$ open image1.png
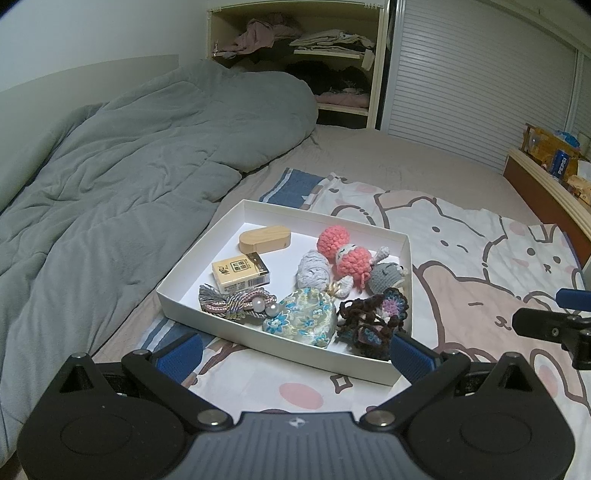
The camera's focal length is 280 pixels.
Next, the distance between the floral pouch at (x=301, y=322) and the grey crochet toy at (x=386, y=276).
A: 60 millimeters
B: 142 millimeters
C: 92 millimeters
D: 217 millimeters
B: 142 millimeters
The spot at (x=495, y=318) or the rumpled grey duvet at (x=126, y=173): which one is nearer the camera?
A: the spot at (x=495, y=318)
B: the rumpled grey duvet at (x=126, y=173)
A: the spot at (x=495, y=318)
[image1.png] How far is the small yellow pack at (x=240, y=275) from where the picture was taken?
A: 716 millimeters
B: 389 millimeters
B: 389 millimeters
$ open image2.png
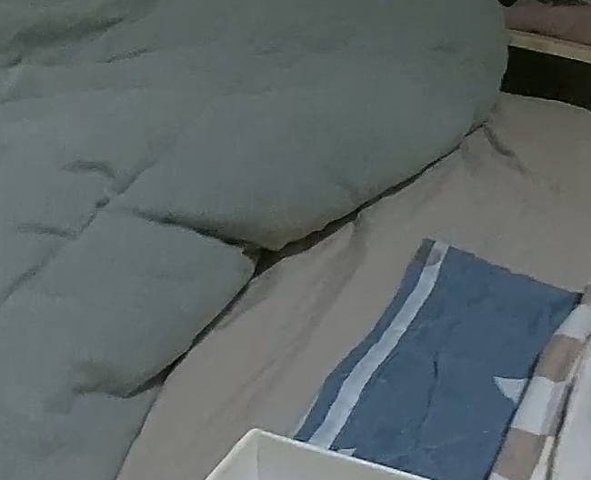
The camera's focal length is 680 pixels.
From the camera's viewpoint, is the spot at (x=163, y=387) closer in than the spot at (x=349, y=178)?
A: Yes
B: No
A: Yes
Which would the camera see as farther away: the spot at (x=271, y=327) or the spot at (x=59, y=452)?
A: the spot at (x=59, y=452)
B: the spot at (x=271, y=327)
B: the spot at (x=271, y=327)
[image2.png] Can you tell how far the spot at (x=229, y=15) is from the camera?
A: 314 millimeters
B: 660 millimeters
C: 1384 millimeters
B: 660 millimeters
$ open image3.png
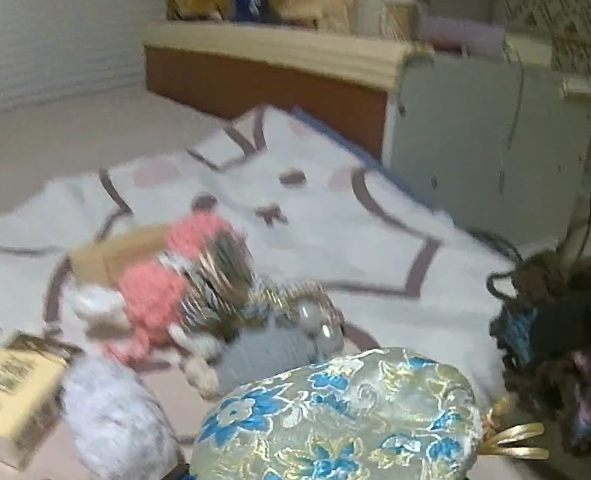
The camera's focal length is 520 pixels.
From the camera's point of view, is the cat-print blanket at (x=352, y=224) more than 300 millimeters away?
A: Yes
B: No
A: Yes
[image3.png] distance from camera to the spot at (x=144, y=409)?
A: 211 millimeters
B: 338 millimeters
A: 211 millimeters
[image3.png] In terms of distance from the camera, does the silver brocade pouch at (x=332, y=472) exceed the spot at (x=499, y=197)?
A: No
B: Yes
A: No
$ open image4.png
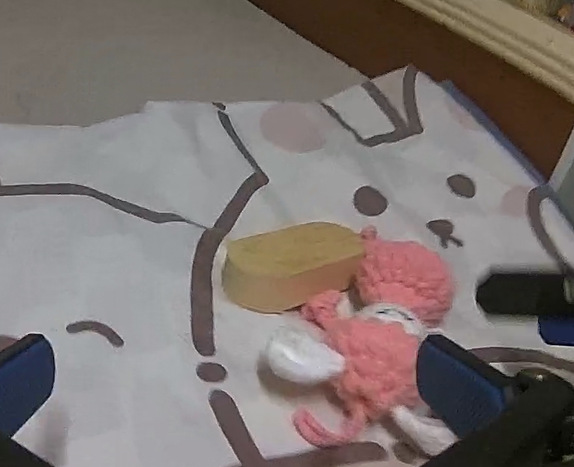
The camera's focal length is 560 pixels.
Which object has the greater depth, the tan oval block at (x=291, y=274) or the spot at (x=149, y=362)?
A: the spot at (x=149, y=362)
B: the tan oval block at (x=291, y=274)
B: the tan oval block at (x=291, y=274)
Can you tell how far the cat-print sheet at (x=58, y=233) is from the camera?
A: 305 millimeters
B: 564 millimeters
A: 305 millimeters
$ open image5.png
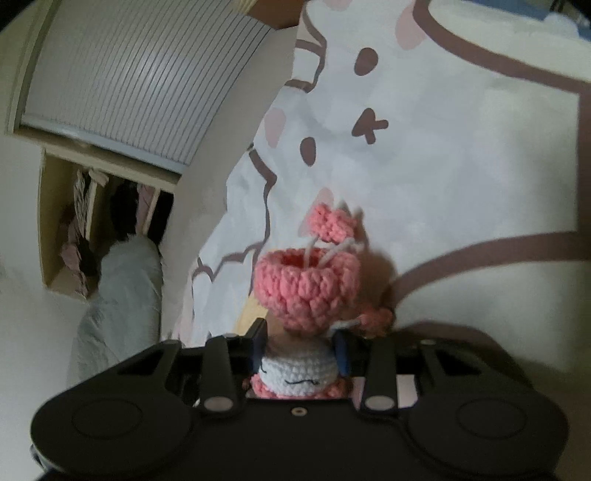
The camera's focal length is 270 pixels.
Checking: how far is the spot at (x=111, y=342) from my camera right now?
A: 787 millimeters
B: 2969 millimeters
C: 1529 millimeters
A: 787 millimeters
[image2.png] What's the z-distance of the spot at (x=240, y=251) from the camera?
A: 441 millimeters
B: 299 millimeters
A: 441 millimeters
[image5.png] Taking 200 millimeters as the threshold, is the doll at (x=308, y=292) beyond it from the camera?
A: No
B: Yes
A: No
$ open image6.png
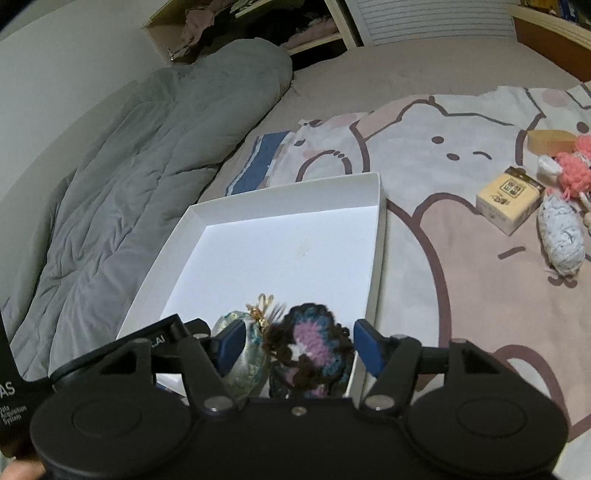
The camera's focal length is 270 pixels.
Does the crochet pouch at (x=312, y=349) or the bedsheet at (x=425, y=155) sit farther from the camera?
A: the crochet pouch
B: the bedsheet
B: the bedsheet
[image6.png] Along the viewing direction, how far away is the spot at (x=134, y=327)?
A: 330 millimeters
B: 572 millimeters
A: 330 millimeters
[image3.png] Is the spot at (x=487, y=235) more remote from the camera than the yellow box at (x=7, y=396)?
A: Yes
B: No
A: Yes
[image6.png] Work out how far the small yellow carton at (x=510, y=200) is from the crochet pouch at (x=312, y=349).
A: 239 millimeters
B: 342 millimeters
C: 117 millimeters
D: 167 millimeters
A: 239 millimeters
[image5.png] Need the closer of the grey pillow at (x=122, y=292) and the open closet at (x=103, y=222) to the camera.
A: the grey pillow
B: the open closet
A: the grey pillow
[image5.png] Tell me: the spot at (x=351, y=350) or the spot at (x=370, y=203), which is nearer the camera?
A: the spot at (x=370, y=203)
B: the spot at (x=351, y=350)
B: the spot at (x=351, y=350)
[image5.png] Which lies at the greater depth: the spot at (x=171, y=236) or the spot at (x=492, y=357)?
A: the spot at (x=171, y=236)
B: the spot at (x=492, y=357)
A: the spot at (x=171, y=236)
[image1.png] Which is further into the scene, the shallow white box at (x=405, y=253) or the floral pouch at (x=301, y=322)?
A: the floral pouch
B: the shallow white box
B: the shallow white box
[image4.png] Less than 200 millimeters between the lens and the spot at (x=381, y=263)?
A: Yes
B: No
B: No
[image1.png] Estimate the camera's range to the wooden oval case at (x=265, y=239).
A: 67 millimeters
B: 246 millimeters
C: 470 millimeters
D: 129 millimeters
C: 470 millimeters
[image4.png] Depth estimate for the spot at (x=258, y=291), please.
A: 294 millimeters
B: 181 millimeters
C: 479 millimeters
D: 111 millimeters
A: 294 millimeters
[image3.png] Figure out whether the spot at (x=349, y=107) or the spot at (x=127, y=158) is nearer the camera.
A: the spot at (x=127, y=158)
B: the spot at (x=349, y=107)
B: the spot at (x=349, y=107)
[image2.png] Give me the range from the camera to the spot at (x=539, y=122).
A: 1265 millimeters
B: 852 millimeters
B: 852 millimeters
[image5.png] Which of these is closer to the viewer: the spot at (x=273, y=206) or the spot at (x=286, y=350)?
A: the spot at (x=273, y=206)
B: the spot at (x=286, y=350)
B: the spot at (x=286, y=350)
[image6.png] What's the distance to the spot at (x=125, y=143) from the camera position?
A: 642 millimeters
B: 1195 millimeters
A: 642 millimeters
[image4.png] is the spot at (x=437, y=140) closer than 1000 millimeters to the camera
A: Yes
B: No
A: Yes
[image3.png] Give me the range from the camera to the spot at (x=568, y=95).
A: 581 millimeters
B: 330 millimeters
A: 581 millimeters
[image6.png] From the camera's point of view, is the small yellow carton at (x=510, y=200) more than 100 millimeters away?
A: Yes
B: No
A: Yes
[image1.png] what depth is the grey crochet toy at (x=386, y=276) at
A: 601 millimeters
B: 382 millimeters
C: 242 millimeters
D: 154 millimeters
B: 382 millimeters
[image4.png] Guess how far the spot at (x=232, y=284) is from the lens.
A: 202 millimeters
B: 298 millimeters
B: 298 millimeters
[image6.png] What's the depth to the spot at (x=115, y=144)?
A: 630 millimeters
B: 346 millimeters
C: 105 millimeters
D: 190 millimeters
A: 630 millimeters
